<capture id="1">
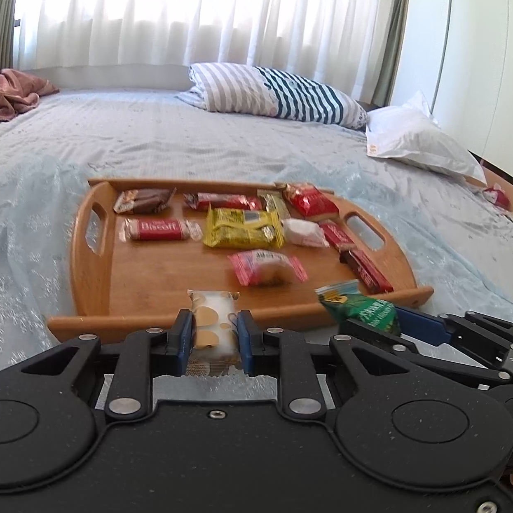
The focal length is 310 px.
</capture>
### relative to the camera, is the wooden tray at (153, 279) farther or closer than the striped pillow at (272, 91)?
closer

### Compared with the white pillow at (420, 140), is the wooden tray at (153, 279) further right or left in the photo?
left

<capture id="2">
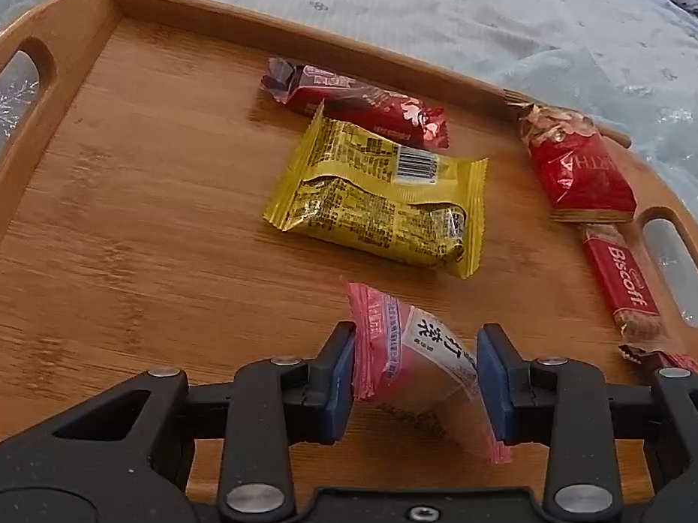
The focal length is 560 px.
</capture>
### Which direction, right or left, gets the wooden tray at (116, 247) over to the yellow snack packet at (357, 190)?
right

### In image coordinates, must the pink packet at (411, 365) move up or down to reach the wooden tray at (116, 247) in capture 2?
up

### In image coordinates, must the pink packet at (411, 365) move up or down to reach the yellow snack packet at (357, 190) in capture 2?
up

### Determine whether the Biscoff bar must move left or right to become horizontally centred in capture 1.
right

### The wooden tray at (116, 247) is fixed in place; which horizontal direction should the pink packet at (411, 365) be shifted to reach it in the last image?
left

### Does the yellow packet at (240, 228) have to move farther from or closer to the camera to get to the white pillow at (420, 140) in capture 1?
farther

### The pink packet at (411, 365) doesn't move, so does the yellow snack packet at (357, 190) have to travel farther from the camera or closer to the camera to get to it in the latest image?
closer

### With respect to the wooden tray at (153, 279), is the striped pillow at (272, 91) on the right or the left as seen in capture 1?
right

